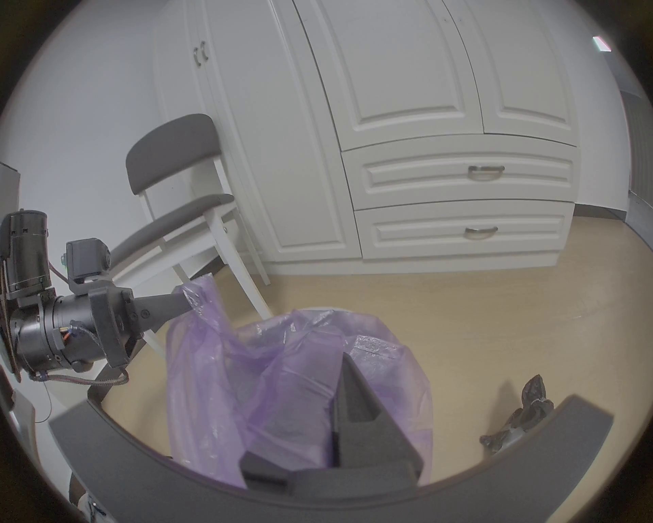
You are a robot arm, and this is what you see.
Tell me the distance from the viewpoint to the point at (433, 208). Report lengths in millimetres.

455 mm

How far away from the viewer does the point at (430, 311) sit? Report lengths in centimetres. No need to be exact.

46 cm

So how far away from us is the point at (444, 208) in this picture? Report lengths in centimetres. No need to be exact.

44 cm

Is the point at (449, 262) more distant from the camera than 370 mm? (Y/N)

Y

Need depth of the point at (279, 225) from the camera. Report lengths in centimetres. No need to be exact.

67 cm

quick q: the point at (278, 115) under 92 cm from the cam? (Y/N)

Y

